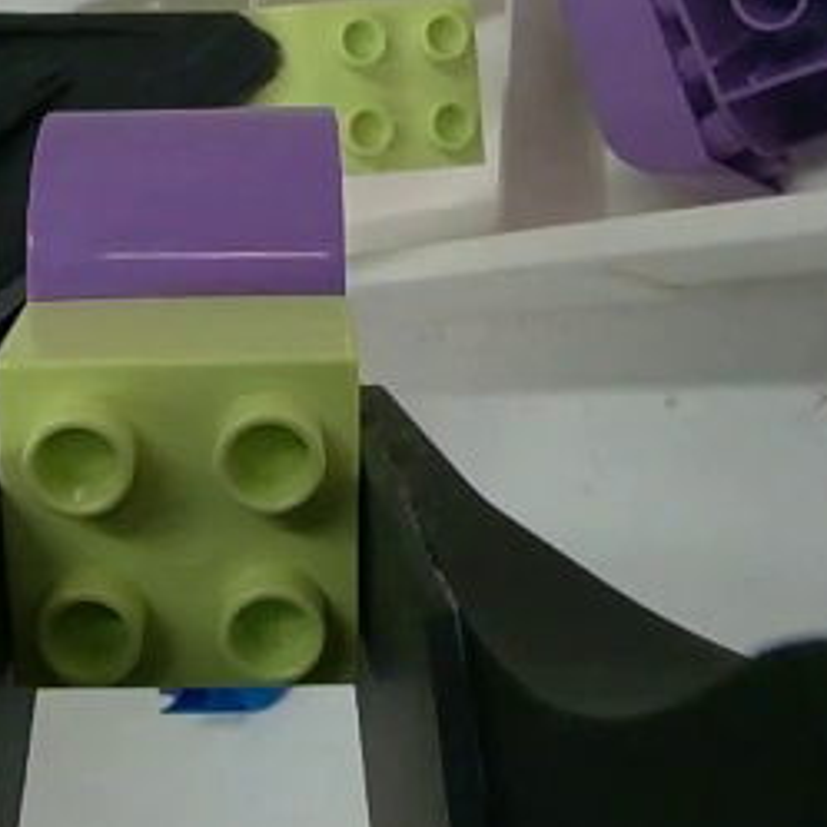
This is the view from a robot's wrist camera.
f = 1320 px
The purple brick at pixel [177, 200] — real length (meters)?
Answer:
0.03 m.
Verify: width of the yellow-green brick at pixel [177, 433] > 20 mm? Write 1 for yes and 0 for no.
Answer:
1
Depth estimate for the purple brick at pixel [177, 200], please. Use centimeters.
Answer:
13 cm.
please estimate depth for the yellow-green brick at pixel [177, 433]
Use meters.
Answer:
0.11 m.
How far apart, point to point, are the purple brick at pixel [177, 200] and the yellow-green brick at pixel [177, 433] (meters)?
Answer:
0.03 m.
